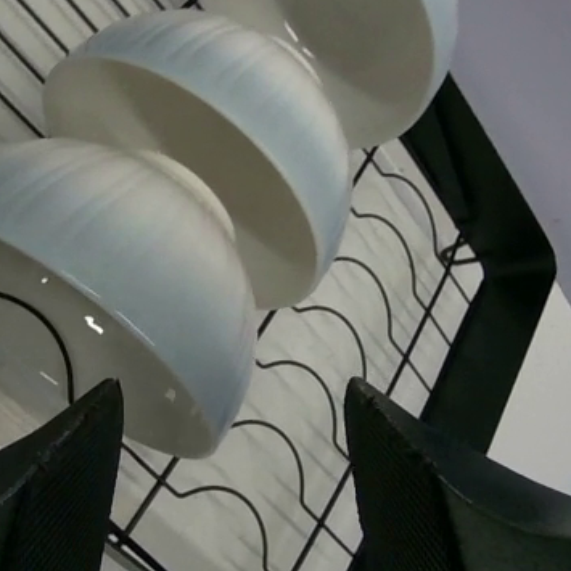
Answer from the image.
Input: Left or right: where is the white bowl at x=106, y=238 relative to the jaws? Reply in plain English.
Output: The white bowl at x=106, y=238? left.
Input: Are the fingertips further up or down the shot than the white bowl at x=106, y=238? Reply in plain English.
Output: In the shot, the fingertips appear further down.
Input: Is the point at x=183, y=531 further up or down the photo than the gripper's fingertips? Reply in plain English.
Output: In the photo, the point at x=183, y=531 appears further down.
